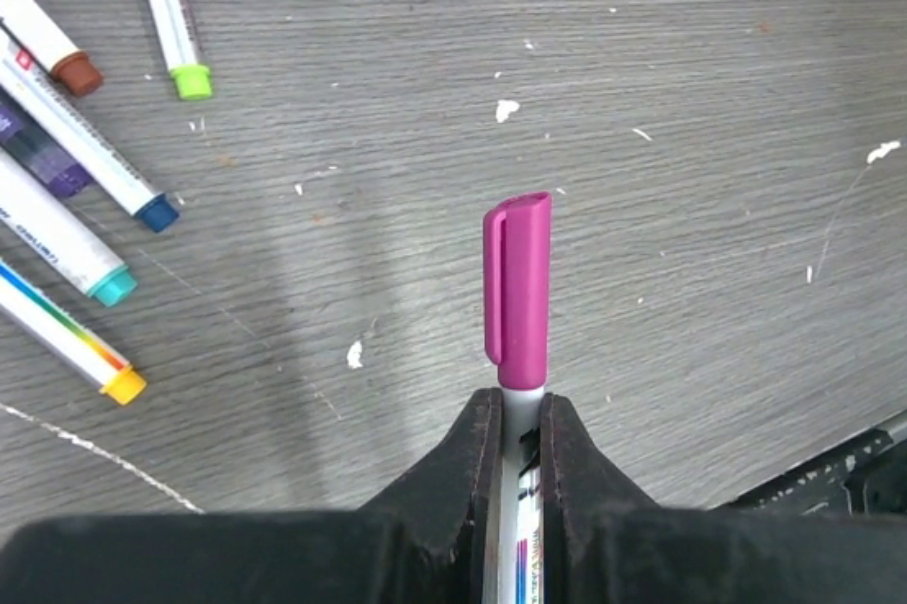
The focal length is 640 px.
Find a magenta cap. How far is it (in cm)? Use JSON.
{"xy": [518, 225], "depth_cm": 13.1}
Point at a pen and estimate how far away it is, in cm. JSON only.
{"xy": [74, 344], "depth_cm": 17.2}
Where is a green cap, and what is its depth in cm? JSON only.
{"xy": [190, 77], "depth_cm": 18.3}
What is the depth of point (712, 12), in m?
0.287
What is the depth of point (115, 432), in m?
0.186
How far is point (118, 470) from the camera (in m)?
0.187
